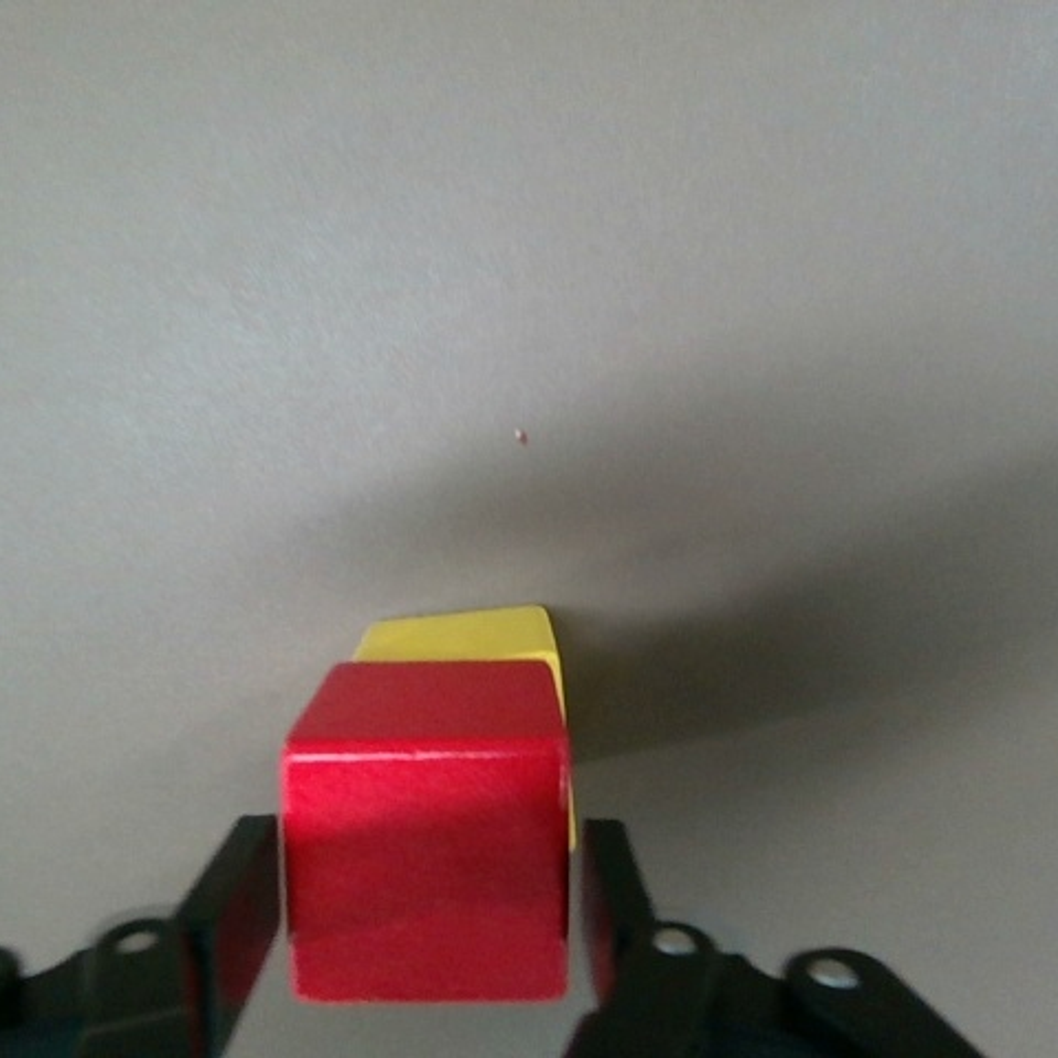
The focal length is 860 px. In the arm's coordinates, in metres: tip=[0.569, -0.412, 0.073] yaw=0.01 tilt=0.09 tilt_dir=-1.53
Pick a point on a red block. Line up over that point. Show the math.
Red block: pixel (424, 772)
Spot straight below the gripper: (429, 861)
Gap right in the picture ≈ 0.001 m
Gap up in the picture ≈ 0.028 m
Picture right, in the arm's axes = (cos(yaw), sin(yaw)) = (cos(0.01), sin(0.01)) = (1.000, 0.010)
Picture up, in the arm's axes = (-sin(yaw), cos(yaw)) = (-0.010, 1.000)
Move = gap right × picture right + gap up × picture up = 0.001 × (1.000, 0.010) + 0.028 × (-0.010, 1.000) = (0.001, 0.028) m
New position = tip + move = (0.569, -0.412) + (0.001, 0.028) = (0.570, -0.384) m
Length of the move = √(0.001² + 0.028²) = 0.028 m
Already lined up (within 0.02 m)? 0.028 ≥ 0.02, so no
